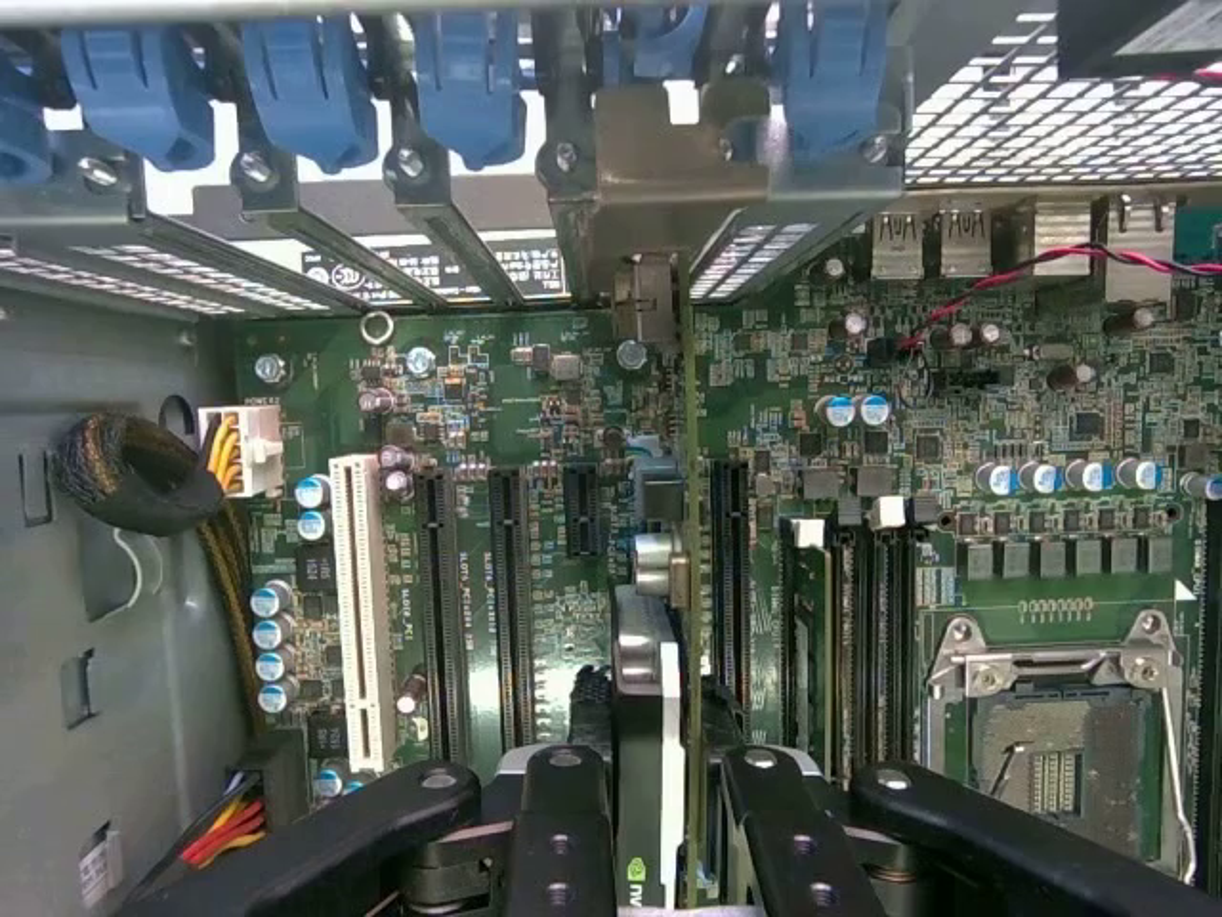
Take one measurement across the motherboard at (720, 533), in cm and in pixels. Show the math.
Actual span ~ 27.2 cm
Opposite edges: (263, 497), (1205, 573)
Span in the image = sqrt((1205 - 263)**2 + (573 - 497)**2) = 945 px
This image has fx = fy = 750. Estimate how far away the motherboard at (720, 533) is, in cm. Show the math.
Distance = focal length * actual span / span in the image = 750 * 27.2 / 945 = 21.6 cm
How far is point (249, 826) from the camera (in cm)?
18.9
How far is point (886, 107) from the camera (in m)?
0.096
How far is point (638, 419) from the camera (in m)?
0.211
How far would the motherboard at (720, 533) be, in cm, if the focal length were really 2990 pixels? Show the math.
Distance = focal length * actual span / span in the image = 2990 * 27.2 / 945 = 86.1 cm
